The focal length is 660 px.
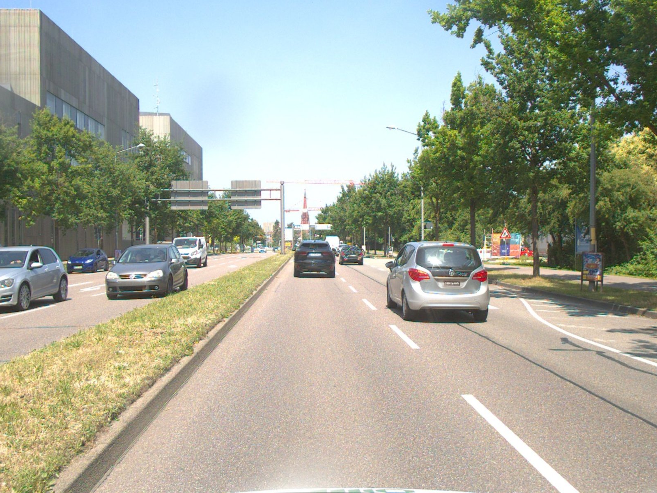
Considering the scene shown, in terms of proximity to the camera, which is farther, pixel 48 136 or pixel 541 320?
pixel 48 136

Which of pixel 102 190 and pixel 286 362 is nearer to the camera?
pixel 286 362

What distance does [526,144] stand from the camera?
24629 mm

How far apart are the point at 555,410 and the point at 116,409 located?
391cm

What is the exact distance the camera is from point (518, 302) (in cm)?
1787

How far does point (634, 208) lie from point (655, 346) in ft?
86.0

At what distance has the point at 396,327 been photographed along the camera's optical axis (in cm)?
1238

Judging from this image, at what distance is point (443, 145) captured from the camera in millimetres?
36326

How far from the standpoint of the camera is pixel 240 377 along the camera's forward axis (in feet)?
25.3

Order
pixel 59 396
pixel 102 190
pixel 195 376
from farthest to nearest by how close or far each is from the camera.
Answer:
pixel 102 190 → pixel 195 376 → pixel 59 396

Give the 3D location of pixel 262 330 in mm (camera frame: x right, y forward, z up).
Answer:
(-1171, 11774, -1411)

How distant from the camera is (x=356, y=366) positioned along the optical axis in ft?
27.6

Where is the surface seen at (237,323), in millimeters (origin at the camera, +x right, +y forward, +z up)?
(-1729, 12632, -1390)

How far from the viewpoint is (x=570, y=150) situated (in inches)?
941

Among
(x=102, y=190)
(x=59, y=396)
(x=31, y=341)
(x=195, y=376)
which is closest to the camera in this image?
(x=59, y=396)

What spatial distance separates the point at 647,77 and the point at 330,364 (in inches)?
412

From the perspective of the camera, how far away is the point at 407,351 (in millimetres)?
9605

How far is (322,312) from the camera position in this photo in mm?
15074

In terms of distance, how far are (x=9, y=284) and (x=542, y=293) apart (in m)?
15.5

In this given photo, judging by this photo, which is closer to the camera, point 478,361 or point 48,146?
point 478,361

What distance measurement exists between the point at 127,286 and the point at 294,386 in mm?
12422

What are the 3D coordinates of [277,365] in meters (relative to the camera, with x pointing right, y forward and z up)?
(-0.65, 8.37, -1.43)

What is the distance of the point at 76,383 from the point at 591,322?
10.6m
